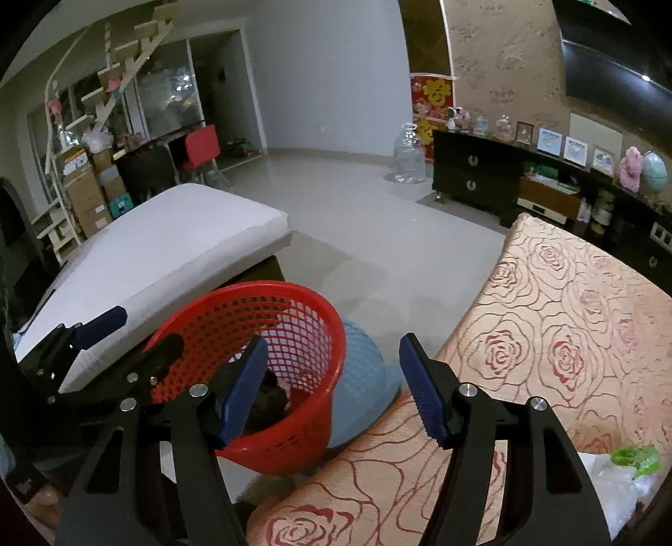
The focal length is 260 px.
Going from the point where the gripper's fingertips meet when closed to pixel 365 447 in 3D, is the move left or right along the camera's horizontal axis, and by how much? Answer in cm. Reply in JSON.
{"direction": "right", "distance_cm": 2.6}

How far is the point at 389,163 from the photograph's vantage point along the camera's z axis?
2.041 m

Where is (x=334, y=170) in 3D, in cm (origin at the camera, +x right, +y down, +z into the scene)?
(0.1, -94.2, 215.9)

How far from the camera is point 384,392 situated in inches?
13.69

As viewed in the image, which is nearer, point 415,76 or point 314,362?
point 314,362

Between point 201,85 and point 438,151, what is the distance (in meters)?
4.354

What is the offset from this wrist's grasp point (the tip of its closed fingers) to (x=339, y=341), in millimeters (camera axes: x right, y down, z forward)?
(3, 17, 84)

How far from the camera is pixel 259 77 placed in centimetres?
256.5

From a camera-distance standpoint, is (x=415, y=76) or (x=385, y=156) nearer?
(x=415, y=76)

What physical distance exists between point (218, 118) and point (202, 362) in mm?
4988

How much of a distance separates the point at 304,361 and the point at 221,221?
37.9cm

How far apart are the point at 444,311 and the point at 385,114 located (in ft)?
5.734

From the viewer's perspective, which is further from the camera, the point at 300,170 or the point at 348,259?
the point at 300,170

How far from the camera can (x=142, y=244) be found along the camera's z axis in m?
0.526

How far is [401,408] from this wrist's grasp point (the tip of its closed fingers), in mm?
138

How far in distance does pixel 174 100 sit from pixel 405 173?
298.7 centimetres

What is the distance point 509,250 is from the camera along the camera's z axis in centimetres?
37.4

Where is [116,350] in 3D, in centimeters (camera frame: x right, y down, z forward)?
(-42.7, 14.4, 36.1)

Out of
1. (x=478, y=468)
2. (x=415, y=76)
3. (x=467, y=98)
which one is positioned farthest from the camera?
(x=415, y=76)

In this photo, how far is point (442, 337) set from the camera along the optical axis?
2.424 ft

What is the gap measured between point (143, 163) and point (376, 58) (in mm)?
2127

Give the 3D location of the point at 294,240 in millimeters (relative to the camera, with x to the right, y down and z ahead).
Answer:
(-204, -187, 1311)

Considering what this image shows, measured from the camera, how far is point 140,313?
14.90 inches

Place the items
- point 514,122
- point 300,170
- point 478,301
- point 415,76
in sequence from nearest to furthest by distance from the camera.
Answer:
point 478,301 → point 514,122 → point 415,76 → point 300,170

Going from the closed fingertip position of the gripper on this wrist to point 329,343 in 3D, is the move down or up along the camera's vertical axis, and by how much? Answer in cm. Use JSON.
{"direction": "down", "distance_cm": 2.8}

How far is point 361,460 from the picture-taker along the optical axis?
0.598 ft

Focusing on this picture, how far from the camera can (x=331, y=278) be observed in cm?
102.9
